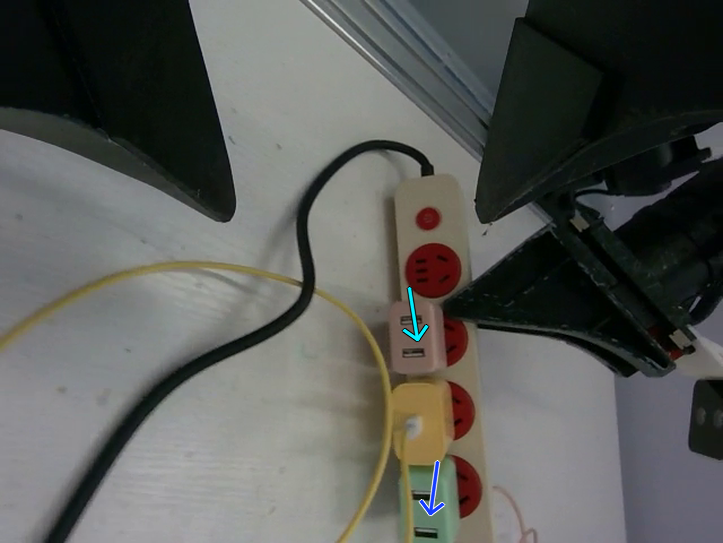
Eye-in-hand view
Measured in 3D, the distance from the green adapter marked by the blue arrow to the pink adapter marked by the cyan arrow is 89 mm.
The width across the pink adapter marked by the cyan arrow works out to 31 mm.
